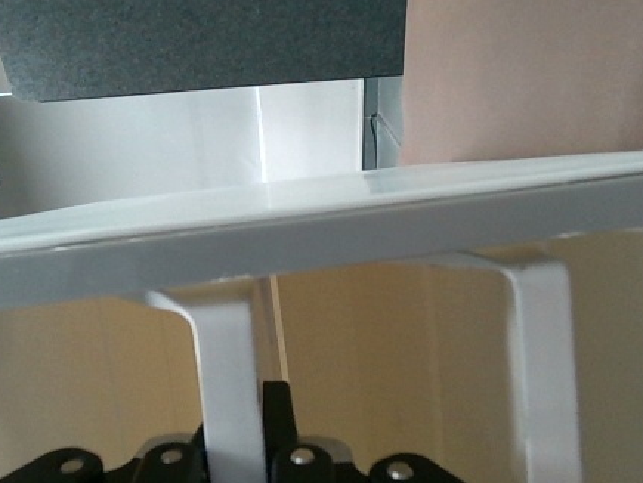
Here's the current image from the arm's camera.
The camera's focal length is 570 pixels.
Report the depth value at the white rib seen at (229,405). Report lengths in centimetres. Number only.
11.7
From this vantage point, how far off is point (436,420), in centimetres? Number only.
19.2
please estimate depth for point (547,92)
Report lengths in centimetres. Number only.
29.8
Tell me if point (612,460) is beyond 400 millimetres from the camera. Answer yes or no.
no
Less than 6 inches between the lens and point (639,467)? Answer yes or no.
no
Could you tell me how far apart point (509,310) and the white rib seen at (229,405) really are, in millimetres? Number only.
63
